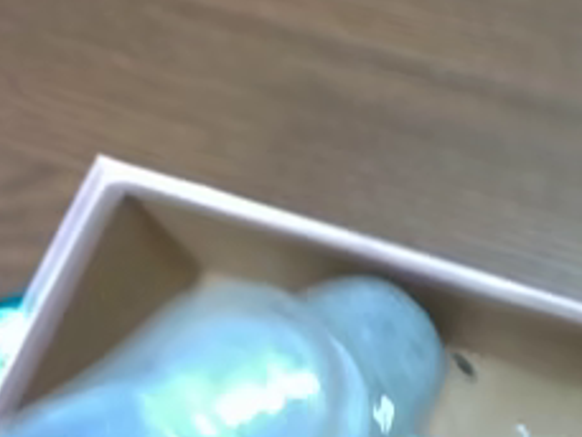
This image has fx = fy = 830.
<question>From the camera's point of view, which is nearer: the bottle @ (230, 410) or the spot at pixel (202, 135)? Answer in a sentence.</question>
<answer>The bottle @ (230, 410) is closer to the camera.</answer>
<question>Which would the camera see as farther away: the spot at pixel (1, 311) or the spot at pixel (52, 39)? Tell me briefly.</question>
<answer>The spot at pixel (52, 39), I'd say.</answer>
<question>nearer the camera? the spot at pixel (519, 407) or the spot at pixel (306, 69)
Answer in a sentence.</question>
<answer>The spot at pixel (519, 407) is nearer.</answer>
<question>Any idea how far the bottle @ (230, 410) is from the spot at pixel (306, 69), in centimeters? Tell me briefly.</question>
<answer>Best guess: 18 cm.</answer>
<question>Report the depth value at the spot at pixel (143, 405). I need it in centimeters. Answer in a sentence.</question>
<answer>It's about 22 cm away.</answer>
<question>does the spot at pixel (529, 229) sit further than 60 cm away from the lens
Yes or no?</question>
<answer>No</answer>
